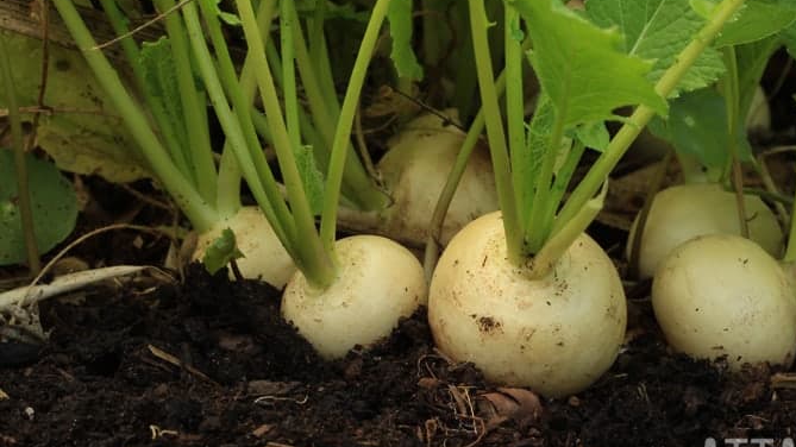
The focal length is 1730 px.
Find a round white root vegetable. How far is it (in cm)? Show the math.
Location: (526, 312)
Endpoints: (431, 283), (621, 342)
Span in pixels = sqrt((621 - 431)^2 + (342 - 283)^2) = 199 px
Real span: about 7.5 cm
Distance = focal length * real span / span in pixels = 1730 * 7.5 / 199 = 65.2 cm
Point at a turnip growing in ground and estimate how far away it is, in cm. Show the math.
Location: (702, 220)
Endpoints: (635, 226), (773, 214)
Span in pixels = sqrt((773 - 635)^2 + (226 - 214)^2) = 139 px
Real span: about 6.0 cm
Distance = focal length * real span / span in pixels = 1730 * 6.0 / 139 = 74.7 cm
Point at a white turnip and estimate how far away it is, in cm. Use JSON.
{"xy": [727, 302], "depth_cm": 67.9}
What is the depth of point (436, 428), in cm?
62.4
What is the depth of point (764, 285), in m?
0.682
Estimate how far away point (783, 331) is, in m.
0.684
